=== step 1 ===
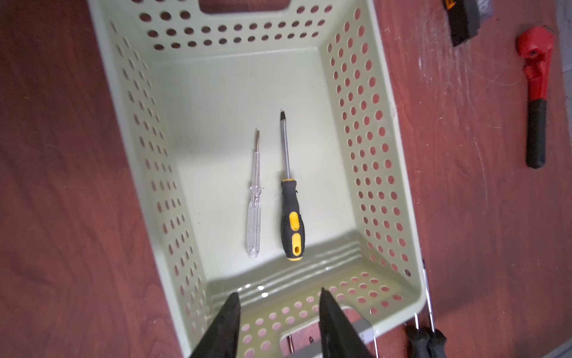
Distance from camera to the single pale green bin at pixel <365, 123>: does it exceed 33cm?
Nope.

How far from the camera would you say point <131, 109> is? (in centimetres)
14.1cm.

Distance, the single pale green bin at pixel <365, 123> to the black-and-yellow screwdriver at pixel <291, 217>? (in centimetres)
12.1cm.

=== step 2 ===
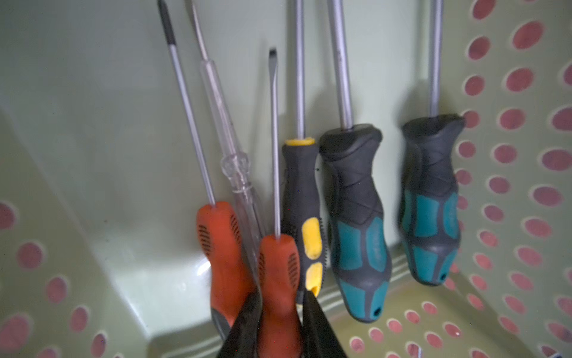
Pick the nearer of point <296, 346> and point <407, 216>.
Point <296, 346>.

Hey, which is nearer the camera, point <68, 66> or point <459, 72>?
Point <68, 66>.

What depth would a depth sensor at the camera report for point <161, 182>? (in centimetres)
9.5cm.

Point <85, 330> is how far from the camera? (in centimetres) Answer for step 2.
8.3cm.

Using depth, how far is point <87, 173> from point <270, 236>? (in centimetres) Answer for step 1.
19.2cm.

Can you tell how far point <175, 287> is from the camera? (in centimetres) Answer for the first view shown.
14.4cm.

